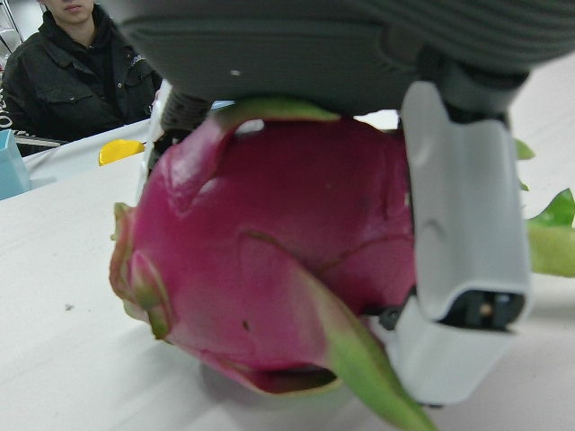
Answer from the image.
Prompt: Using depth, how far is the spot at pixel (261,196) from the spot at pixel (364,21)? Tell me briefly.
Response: It comes to 46 mm.

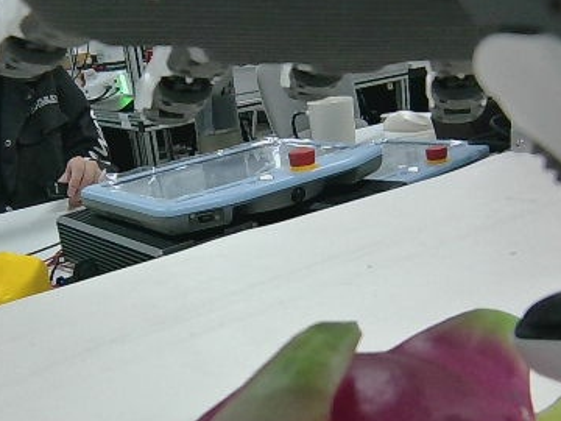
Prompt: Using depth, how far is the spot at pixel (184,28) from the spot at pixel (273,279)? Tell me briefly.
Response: It comes to 414 mm.

